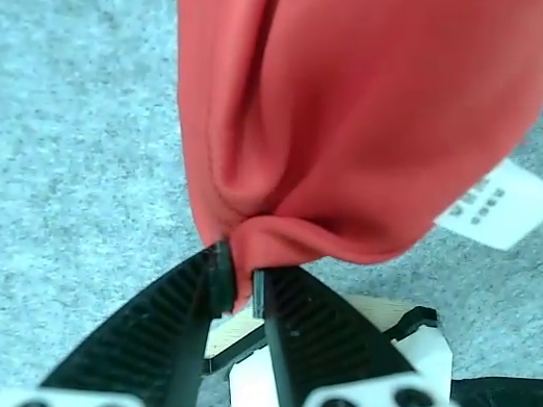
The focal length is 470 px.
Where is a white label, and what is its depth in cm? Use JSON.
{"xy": [501, 205], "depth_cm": 17.3}
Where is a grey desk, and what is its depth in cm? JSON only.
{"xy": [45, 131], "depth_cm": 13.3}
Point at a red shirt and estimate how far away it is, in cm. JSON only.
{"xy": [377, 79], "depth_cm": 12.0}
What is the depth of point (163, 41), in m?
0.121
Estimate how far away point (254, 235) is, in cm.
12.8
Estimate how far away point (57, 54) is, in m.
0.120
